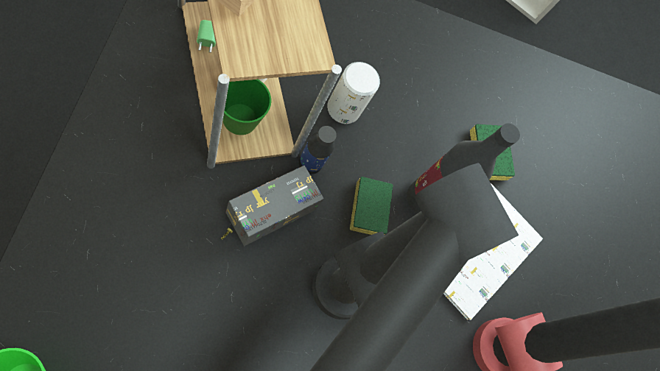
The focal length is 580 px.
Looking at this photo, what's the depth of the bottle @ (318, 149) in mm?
955 mm.
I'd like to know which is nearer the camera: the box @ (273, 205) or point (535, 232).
The box @ (273, 205).
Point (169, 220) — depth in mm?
958 mm.
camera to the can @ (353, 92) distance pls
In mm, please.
986 mm.
